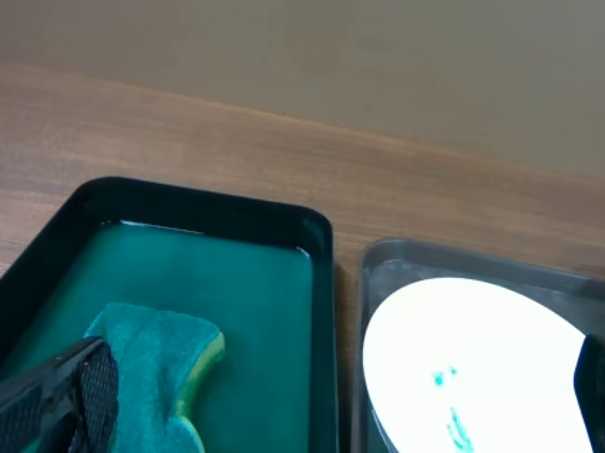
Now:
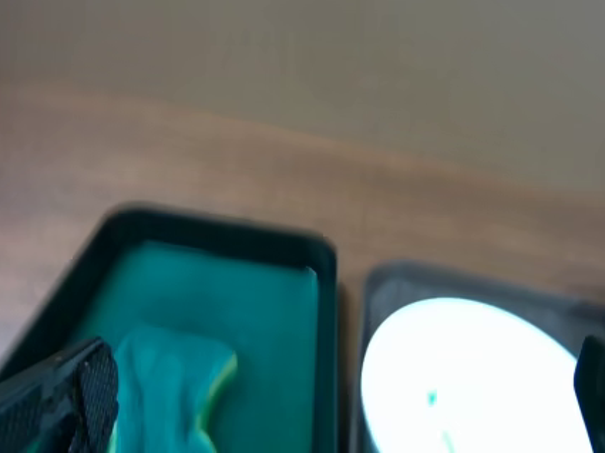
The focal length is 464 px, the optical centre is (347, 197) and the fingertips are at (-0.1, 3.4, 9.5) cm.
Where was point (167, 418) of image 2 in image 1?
[144, 400]
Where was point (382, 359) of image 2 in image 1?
[383, 337]
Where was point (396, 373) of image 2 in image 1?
[399, 352]
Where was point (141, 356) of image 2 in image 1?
[115, 336]
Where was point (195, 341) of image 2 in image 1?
[176, 320]
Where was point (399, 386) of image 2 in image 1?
[403, 365]
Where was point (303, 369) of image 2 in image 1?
[298, 350]
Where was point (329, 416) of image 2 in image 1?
[328, 398]
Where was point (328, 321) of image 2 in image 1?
[324, 300]
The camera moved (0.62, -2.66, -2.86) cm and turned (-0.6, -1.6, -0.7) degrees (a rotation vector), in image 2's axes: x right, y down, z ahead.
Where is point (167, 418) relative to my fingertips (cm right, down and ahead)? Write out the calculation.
In image 1: (144, 400)
Lens distortion: small
With the camera's turn undone = (144, 400) rotated by (0.6, 1.6, 0.7) degrees = (158, 390)
Shift in y = 390 − 418 = -28 px
Pixels from centre = 390 − 197 = 193 px
Depth = (focal length × move down − pixels from centre × move ahead) ÷ shift = (464 × (-2.66) − 193 × (-2.86)) ÷ (-28) = (-1234.24 − (-551.98)) ÷ (-28) = -682.26 ÷ (-28) = 24.4 cm
Right of the camera = (x − centre x) × depth ÷ focal length = (167 − 347) × 24.4 ÷ 464 = -9.5 cm
Down from the camera = (y − centre y) × depth ÷ focal length = (418 − 197) × 24.4 ÷ 464 = 11.6 cm
Offset = (right, down, depth) − fingertips = (-9.5, 11.6, 24.4) − (-0.1, 3.4, 9.5) = (-9.4, 8.2, 14.9) cm
Between the fingers? no
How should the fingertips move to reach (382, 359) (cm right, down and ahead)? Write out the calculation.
In image 1: (383, 337)
Lens distortion: small
With the camera's turn undone = (383, 337) rotated by (0.6, 1.6, 0.7) degrees = (394, 333)
Shift in y = 333 − 359 = -26 px
Pixels from centre = 333 − 197 = 136 px
Depth = (focal length × move down − pixels from centre × move ahead) ÷ shift = (464 × (-2.66) − 136 × (-2.86)) ÷ (-26) = (-1234.24 − (-388.96)) ÷ (-26) = -845.28 ÷ (-26) = 32.5 cm
Right of the camera = (x − centre x) × depth ÷ focal length = (382 − 347) × 32.5 ÷ 464 = 2.5 cm
Down from the camera = (y − centre y) × depth ÷ focal length = (359 − 197) × 32.5 ÷ 464 = 11.3 cm
Offset = (right, down, depth) − fingertips = (2.5, 11.3, 32.5) − (-0.1, 3.4, 9.5) = (2.6, 7.9, 23.0) cm
Between the fingers? no
